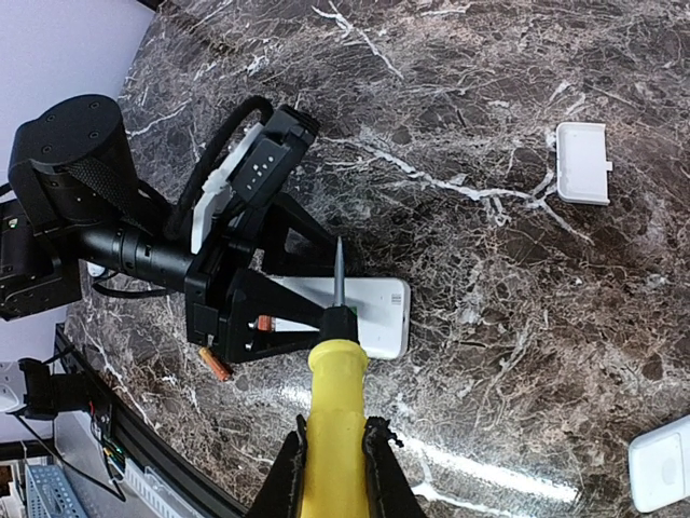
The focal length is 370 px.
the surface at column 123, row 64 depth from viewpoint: 61.3 centimetres
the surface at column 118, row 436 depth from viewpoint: 43.7 centimetres
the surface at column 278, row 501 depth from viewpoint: 6.1 centimetres
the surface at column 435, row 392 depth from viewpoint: 23.8 centimetres
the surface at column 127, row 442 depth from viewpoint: 42.3 centimetres
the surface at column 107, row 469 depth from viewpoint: 43.8 centimetres
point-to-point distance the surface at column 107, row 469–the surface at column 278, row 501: 58.5 centimetres
